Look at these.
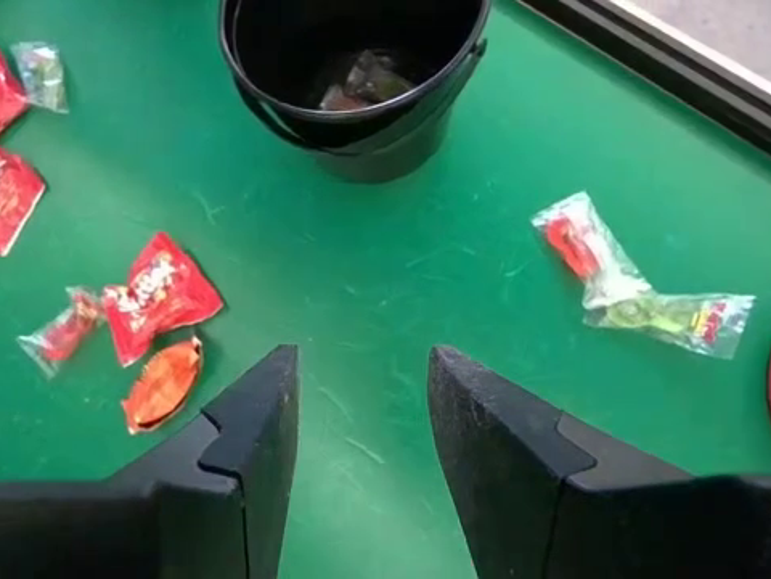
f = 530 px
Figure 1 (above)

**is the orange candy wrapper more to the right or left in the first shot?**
left

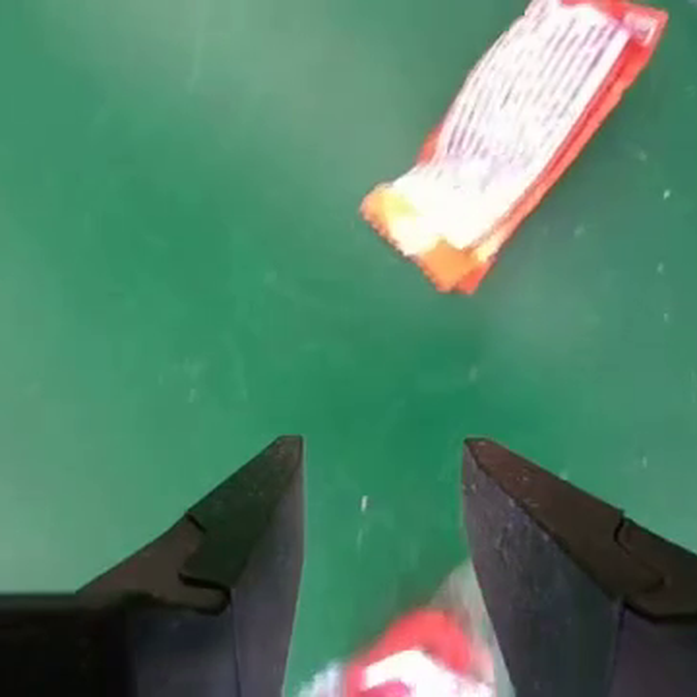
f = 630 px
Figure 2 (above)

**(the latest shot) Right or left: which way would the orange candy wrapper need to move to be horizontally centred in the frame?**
left

